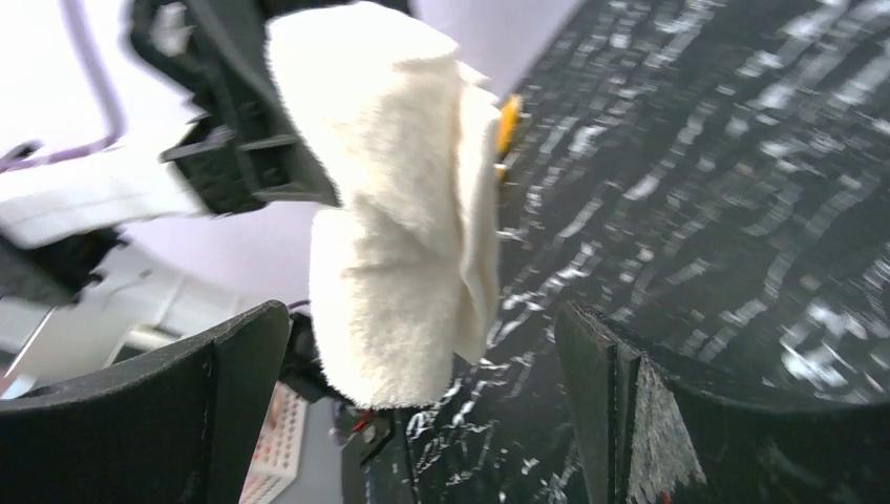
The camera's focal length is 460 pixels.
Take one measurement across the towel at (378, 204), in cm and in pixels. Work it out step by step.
Physical span ≈ 7.2 cm
Edge pixels: (315, 216), (495, 184)
Span in the image = sqrt((495 - 315)^2 + (216 - 184)^2) = 183 px
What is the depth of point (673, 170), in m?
0.38
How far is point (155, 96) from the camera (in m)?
0.64
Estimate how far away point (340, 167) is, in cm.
15.9
